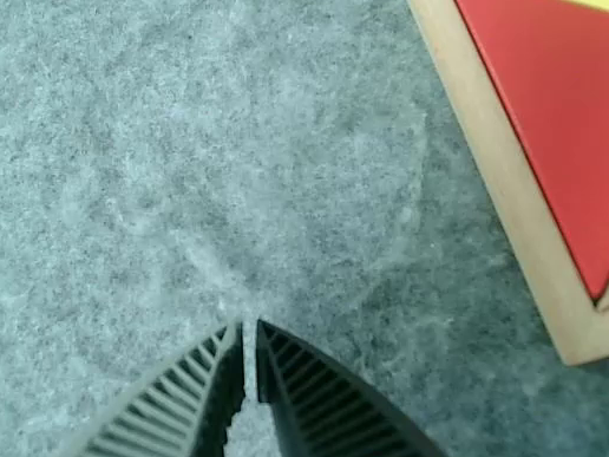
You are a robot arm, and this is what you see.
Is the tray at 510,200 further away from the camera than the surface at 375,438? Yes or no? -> yes
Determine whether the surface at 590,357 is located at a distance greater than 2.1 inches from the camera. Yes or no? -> yes
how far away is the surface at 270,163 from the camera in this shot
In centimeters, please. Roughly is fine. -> around 16 centimeters
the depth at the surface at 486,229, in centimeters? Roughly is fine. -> around 14 centimeters
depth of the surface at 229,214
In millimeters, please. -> around 159 millimeters
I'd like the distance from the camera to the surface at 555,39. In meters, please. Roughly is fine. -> around 0.13 meters
